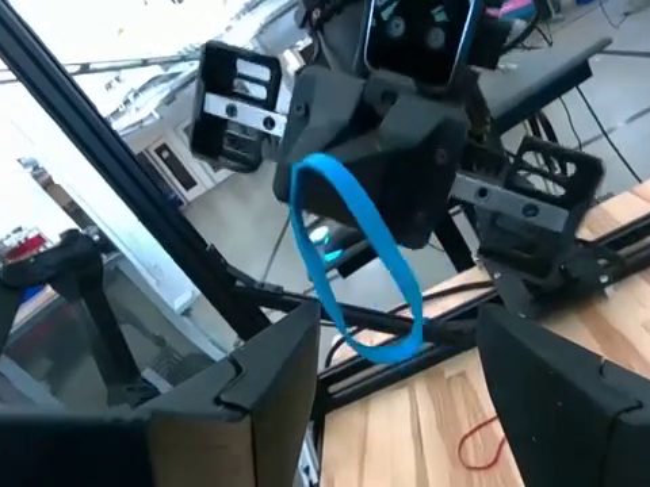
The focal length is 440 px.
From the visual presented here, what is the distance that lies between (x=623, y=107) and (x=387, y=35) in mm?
3131

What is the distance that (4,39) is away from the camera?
454 millimetres

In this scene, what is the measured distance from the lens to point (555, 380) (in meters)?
0.07

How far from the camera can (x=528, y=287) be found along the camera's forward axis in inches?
21.54

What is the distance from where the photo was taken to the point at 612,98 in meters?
2.79

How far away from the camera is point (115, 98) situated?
396.4cm

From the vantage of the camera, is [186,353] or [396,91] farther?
[186,353]

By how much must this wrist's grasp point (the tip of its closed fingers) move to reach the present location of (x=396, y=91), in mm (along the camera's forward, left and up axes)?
(72, -11, 82)

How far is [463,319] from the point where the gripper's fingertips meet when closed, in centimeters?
51.5

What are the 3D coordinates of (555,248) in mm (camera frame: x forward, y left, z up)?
(175, -96, -2)

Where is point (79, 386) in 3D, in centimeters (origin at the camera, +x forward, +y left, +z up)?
(140.2, 75.3, -44.0)

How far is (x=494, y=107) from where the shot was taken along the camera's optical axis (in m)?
0.86

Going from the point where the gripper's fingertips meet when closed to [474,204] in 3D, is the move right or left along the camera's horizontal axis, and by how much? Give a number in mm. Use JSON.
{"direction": "right", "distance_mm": 47}

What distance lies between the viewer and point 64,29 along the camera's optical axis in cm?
344.9

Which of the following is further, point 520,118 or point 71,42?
point 71,42

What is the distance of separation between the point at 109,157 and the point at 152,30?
3928 mm

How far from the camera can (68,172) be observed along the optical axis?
336.9cm

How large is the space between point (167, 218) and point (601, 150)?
2572 mm

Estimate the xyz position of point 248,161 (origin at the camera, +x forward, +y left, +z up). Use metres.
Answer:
(0.228, 0.038, 0.042)

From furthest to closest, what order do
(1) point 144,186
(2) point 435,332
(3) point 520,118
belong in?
(3) point 520,118
(2) point 435,332
(1) point 144,186

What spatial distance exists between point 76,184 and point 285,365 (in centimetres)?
383.4

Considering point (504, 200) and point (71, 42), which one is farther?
point (71, 42)

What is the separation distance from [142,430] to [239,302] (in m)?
0.54

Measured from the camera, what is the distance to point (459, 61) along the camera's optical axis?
0.19m

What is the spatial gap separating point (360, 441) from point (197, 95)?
0.47 metres

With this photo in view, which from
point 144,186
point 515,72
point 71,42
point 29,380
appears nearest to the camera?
point 144,186

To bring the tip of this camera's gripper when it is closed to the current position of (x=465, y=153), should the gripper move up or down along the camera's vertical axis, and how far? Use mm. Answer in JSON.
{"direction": "up", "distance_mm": 57}
